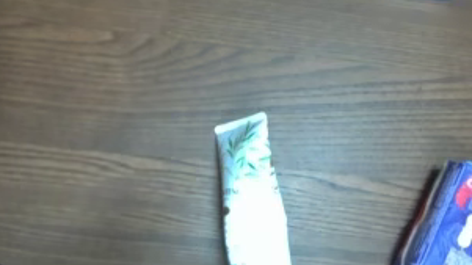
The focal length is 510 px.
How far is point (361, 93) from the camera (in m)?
0.536
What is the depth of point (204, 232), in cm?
48.0
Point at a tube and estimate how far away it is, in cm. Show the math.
Pixel: (256, 228)
Endpoints: (227, 242), (286, 235)
Size in the image = √((286 - 227)² + (242 - 235)²) = 59 px
True size ≈ 5.2 cm
Distance = focal length × true size / size in the image = 510 × 5.2 / 59 = 44.9 cm
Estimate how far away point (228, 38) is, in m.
0.527
